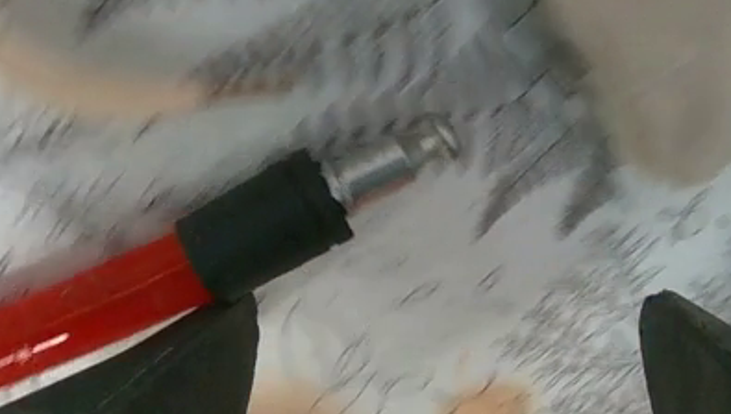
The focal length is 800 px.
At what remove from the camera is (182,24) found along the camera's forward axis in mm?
127

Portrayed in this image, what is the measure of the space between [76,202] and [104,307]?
0.061ft

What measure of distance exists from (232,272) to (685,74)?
0.277 feet

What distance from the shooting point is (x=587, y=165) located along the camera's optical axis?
158 mm

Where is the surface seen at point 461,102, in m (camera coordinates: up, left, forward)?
(0.019, -0.018, 0.144)

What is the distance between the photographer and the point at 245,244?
13.5 centimetres

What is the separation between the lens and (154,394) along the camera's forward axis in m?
0.10

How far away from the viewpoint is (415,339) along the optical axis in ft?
0.56

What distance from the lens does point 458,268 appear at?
0.539 ft

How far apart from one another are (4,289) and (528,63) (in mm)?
99

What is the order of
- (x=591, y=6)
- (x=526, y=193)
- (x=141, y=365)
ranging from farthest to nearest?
(x=526, y=193) → (x=591, y=6) → (x=141, y=365)

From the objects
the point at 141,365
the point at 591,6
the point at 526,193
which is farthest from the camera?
the point at 526,193

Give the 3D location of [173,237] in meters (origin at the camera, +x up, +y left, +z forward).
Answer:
(-0.005, 0.033, 0.143)

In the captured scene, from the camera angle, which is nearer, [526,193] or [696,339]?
[696,339]

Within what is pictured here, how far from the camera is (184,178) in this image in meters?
0.14

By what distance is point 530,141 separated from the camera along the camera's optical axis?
0.15 meters

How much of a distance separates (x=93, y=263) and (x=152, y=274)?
0.01m

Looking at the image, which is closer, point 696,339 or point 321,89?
point 696,339

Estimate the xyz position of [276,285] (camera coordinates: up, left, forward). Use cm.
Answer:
(-1.5, 1.6, 15.5)

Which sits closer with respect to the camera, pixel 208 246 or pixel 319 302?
pixel 208 246

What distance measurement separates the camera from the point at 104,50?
0.413 feet
